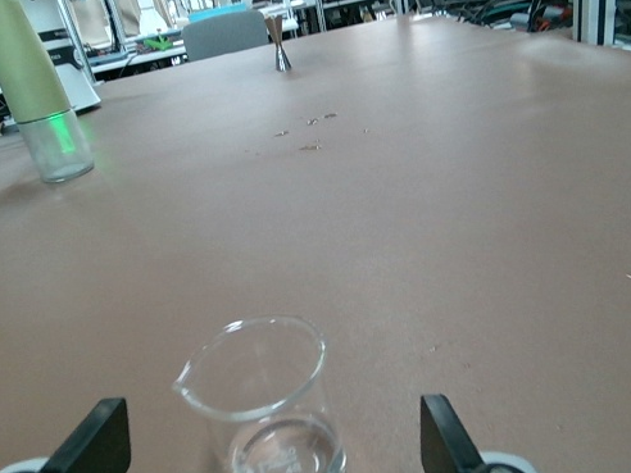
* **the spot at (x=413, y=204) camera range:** 38.8 cm
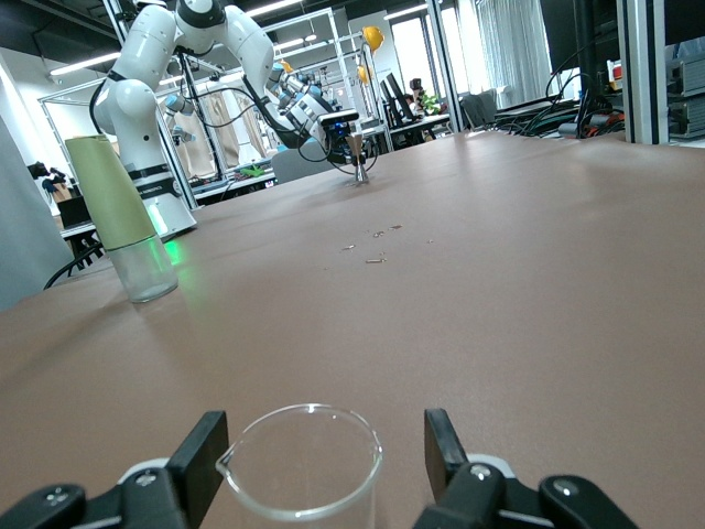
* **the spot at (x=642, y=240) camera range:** 35.8 cm
